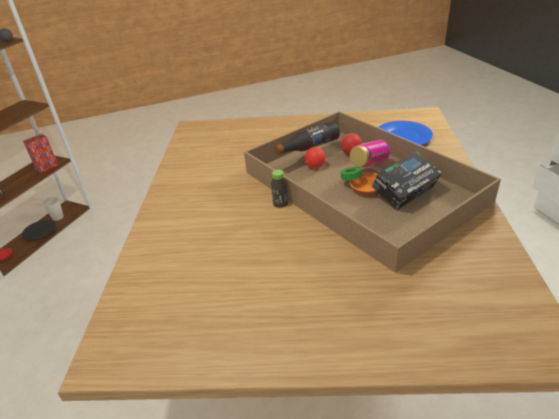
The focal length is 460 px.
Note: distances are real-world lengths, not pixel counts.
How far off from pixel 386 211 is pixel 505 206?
4.821ft

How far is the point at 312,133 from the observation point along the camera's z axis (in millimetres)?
1404

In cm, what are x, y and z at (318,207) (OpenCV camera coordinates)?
(10.1, -0.5, 119.2)

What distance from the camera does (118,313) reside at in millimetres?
1007

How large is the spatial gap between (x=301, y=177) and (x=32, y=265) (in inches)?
63.50

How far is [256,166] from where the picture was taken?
1369 mm

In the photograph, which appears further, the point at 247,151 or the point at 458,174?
the point at 247,151

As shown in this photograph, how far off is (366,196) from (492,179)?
12.90 inches

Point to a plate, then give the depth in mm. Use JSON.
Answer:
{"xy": [409, 130], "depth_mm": 1578}

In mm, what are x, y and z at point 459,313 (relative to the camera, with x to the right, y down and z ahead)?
(370, 213, 942)

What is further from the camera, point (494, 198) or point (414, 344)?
point (494, 198)

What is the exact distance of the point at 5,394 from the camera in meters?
1.700

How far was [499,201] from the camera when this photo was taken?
2.427m

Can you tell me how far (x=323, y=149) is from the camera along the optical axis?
151.7 centimetres

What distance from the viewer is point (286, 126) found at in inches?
66.27

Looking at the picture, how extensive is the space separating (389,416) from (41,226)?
6.658ft

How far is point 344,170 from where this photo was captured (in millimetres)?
1333

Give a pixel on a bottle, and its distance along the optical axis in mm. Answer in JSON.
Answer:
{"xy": [309, 138], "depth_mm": 1394}

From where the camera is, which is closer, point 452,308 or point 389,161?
point 452,308
